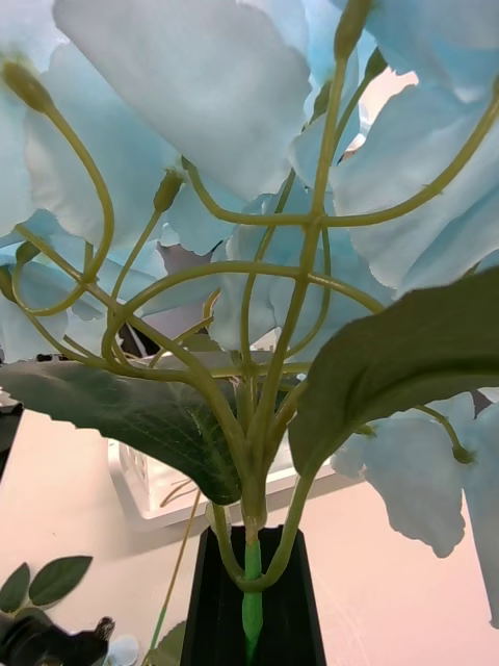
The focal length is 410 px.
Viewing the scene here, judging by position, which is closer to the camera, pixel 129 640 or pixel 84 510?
pixel 129 640

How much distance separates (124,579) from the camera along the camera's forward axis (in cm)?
49.8

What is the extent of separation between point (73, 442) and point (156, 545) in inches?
11.16

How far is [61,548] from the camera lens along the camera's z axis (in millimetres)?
544

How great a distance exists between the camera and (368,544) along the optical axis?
49.3 centimetres

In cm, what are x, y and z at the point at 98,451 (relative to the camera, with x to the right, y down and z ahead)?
(-25.0, 20.0, 69.7)

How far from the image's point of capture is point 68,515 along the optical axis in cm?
59.0

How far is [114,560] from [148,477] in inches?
4.99

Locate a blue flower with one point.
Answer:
[209,135]

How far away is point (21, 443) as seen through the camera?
2.432 ft

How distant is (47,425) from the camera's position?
77.9cm

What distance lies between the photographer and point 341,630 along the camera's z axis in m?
0.419

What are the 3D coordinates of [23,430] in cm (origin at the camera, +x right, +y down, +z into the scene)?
(-42.1, 18.3, 77.3)

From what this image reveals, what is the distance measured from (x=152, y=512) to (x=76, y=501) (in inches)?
6.12

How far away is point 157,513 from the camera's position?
0.527m

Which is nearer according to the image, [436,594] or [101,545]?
[436,594]

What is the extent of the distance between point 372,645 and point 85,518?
15.79 inches

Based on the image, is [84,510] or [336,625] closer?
[336,625]
